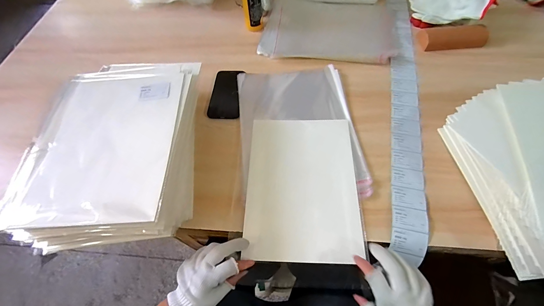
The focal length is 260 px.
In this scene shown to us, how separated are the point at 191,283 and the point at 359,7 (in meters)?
0.822

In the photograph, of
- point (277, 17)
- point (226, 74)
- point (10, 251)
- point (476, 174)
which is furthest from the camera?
point (10, 251)

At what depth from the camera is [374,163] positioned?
52.5 centimetres

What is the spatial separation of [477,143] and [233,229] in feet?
1.497

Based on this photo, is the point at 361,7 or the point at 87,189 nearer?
the point at 87,189

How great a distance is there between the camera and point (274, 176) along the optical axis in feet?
1.679

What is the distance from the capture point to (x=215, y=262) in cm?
40.5

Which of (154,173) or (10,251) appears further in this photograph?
(10,251)

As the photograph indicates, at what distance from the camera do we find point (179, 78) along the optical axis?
0.503 meters

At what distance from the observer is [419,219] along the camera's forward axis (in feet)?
1.496

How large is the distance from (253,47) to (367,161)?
1.400ft

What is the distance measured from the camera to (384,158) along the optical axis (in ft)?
1.730

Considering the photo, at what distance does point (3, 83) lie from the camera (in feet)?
2.173

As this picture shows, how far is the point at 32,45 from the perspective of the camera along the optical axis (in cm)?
73.7

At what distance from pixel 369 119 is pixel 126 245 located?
3.931 ft

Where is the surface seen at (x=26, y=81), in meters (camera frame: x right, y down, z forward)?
(-0.621, -0.182, 0.658)

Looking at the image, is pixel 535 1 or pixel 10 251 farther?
pixel 10 251

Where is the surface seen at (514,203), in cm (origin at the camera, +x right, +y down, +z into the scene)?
(37.2, 7.8, 39.9)

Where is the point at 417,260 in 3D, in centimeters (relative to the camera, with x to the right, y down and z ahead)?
(25.0, 18.3, 44.4)

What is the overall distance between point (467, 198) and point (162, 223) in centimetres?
53.1

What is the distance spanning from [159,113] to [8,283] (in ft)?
4.367

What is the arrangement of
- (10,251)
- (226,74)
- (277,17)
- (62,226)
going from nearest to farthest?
(62,226), (226,74), (277,17), (10,251)

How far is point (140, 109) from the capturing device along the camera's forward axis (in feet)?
1.527
